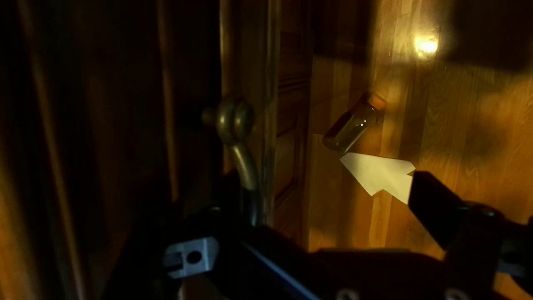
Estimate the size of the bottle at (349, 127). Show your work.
Physical size: about 21.0 cm
Opposite edges: (329, 148), (380, 96)
Size in pixels = sqrt((380 - 329)^2 + (148 - 96)^2) = 73 px
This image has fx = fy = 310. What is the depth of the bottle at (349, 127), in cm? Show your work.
Depth = focal length * physical size / size in pixels = 310 * 21.0 / 73 = 89.2 cm
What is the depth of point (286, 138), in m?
0.705
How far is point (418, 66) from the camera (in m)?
0.797
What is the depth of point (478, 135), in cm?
77.8
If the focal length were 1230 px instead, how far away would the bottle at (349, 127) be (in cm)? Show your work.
Depth = focal length * physical size / size in pixels = 1230 * 21.0 / 73 = 353.8 cm
